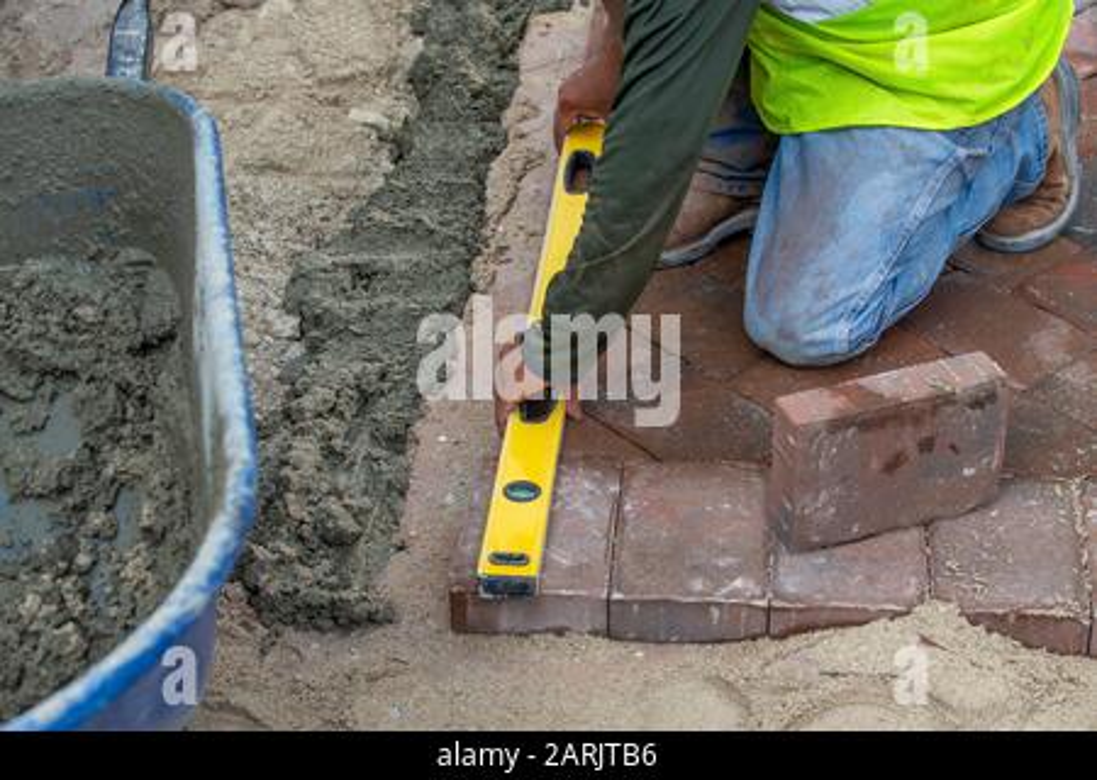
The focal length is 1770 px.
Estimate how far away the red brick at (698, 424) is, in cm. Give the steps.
Edge pixels: (588, 415), (771, 417)
Real size ≈ 33.8 cm
Apparent size = sqrt((771 - 588)^2 + (417 - 415)^2) = 183 px
Depth = focal length * real size / apparent size = 1770 * 33.8 / 183 = 326.9 cm
